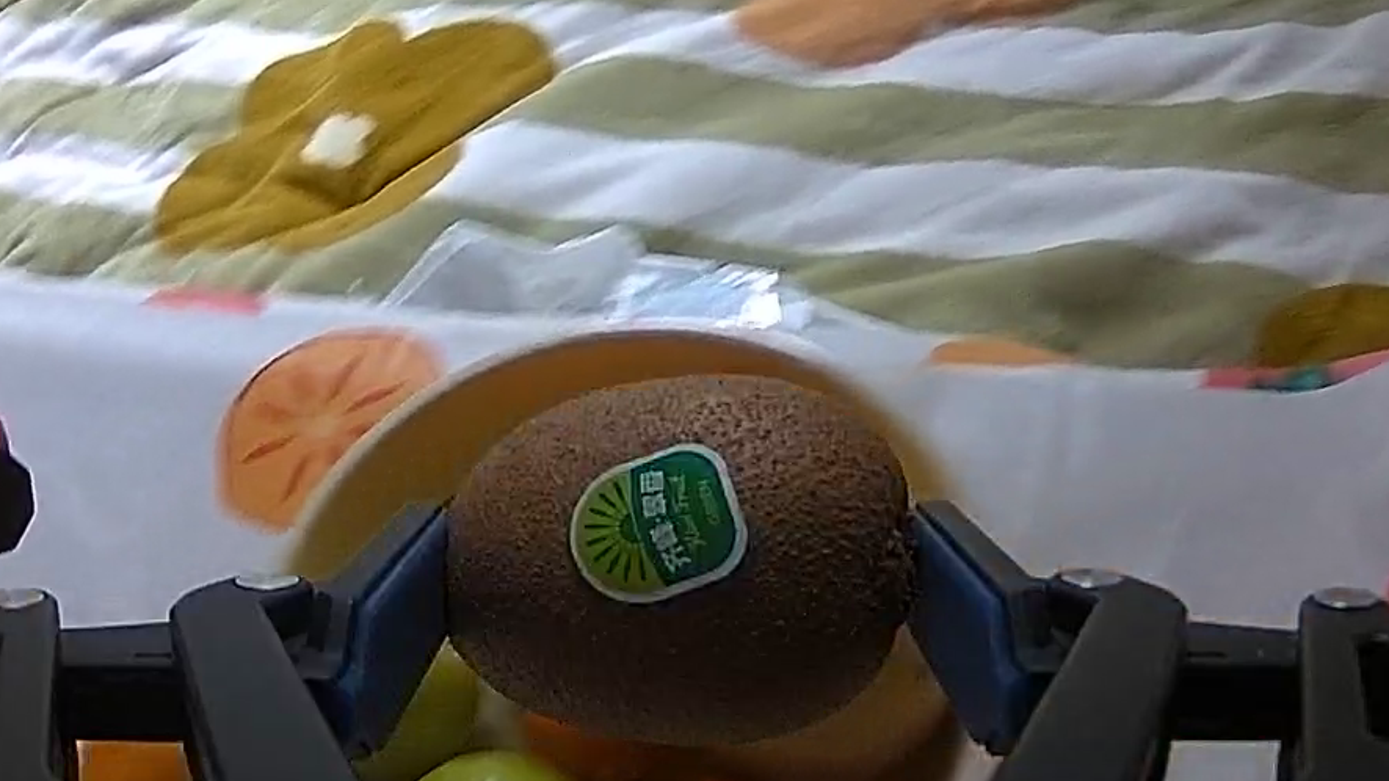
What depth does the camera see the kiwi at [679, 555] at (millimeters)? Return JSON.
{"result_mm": 115}
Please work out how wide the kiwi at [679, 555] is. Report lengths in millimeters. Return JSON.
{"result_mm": 50}
